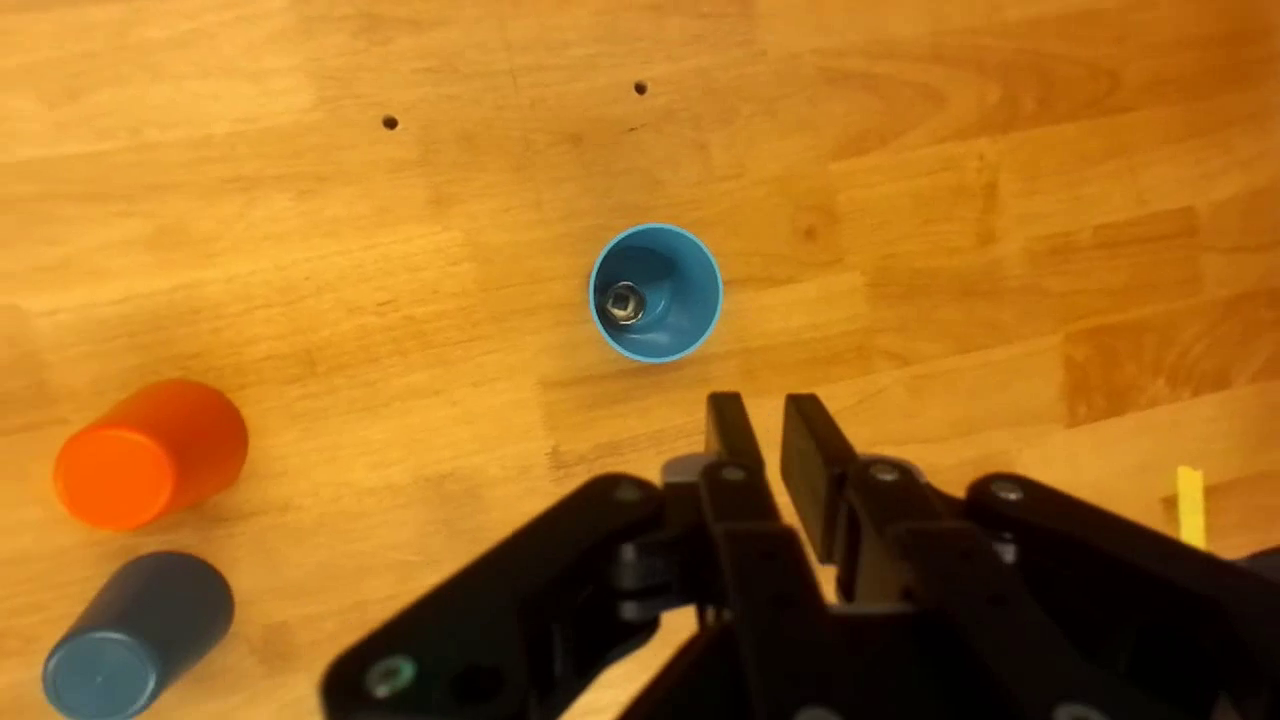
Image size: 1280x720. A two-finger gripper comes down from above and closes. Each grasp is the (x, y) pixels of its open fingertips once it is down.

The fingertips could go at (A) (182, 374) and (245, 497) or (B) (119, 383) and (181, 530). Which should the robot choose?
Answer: B

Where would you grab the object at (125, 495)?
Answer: [[104, 391], [196, 521]]

